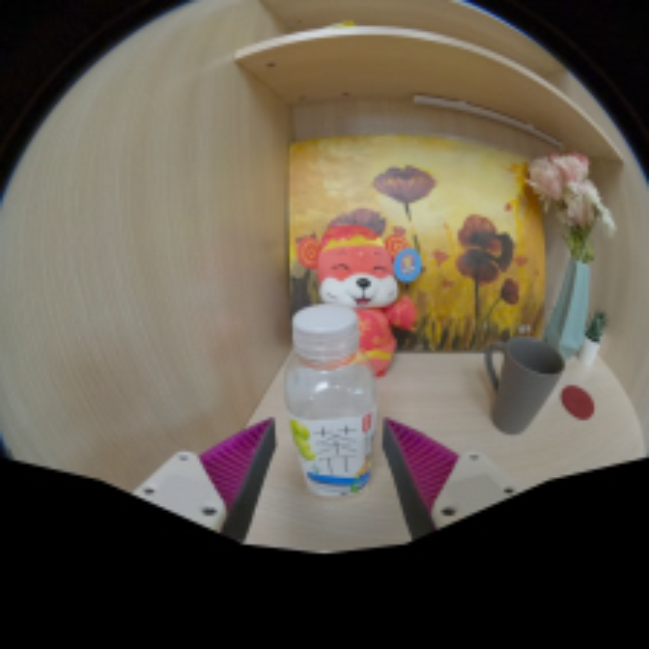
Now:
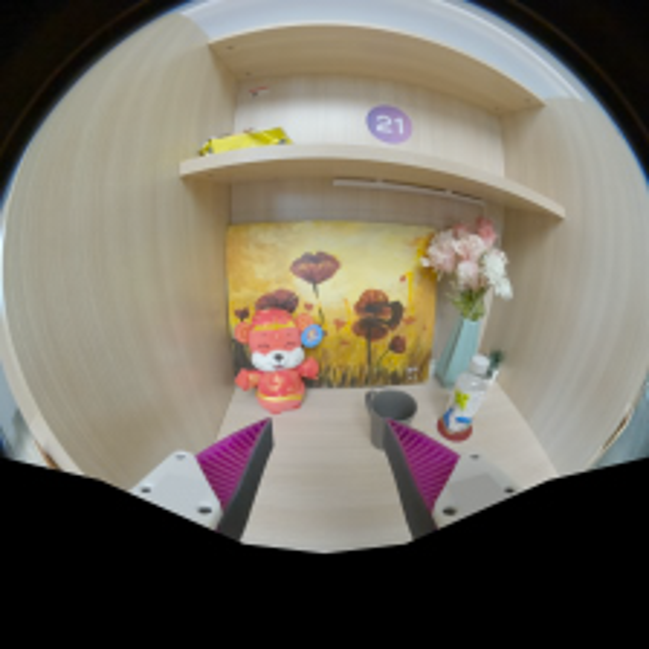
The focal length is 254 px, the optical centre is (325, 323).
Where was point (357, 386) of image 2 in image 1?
[461, 350]
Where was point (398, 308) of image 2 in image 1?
[508, 243]
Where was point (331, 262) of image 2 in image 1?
[425, 178]
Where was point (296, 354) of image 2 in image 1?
[389, 285]
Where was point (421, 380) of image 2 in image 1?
hidden
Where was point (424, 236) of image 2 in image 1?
[520, 164]
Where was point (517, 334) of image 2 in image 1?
[615, 292]
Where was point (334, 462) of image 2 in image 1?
hidden
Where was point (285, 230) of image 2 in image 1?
[363, 142]
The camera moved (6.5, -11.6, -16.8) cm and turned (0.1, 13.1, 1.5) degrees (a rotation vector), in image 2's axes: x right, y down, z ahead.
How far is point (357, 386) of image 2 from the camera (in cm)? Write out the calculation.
Match in image 1: (461, 350)
Lens distortion: too large to triangulate
Depth by eye ≈ 62.3 cm
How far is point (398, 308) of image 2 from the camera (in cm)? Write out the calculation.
Match in image 1: (508, 243)
Lens distortion: too large to triangulate
Depth by eye ≈ 58.1 cm
